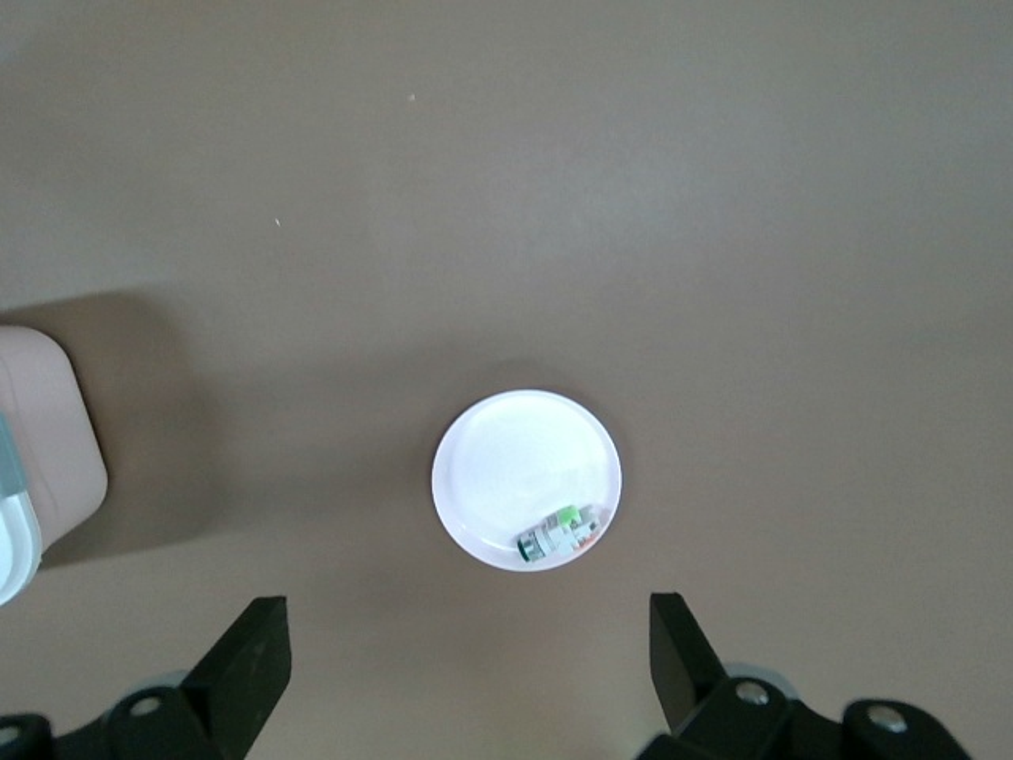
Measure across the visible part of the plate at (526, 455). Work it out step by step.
Real size ~ 18.5 cm
Edges: (432, 480), (621, 480)
Apparent size = 621 - 432 = 189 px
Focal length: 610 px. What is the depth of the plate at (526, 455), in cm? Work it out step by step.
Distance = focal length * real size / apparent size = 610 * 18.5 / 189 = 59.7 cm
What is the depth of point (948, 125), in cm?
55.3
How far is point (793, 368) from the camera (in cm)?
59.4
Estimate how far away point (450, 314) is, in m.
0.58
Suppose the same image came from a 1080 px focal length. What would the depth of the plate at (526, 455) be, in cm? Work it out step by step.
Distance = focal length * real size / apparent size = 1080 * 18.5 / 189 = 105.7 cm
